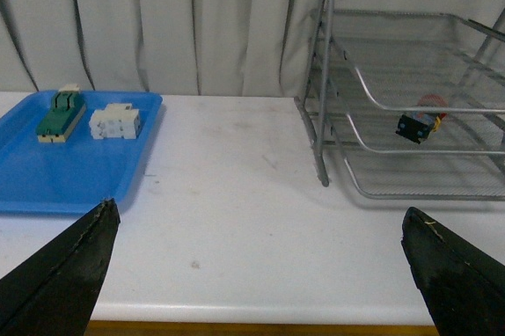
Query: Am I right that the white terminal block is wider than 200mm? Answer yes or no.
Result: no
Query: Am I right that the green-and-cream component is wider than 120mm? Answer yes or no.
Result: no
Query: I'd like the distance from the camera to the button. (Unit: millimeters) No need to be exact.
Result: 501
